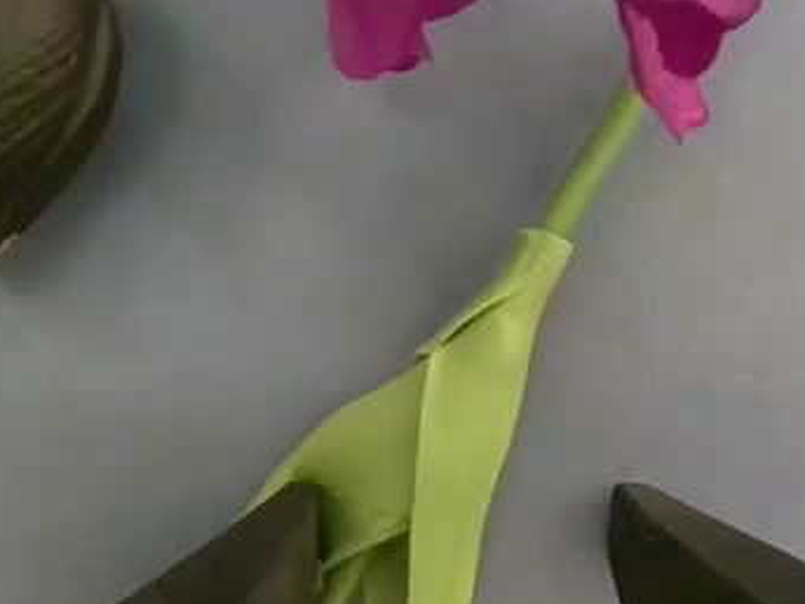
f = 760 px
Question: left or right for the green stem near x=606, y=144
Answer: right

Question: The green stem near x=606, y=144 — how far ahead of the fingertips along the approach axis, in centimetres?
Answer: 0.9 centimetres

